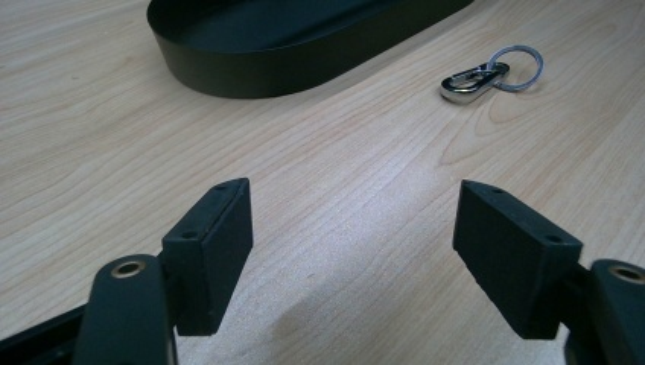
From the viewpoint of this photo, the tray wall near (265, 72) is 191 millimetres away.
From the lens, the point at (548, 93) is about 193 millimetres away.
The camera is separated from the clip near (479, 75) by 198 millimetres.
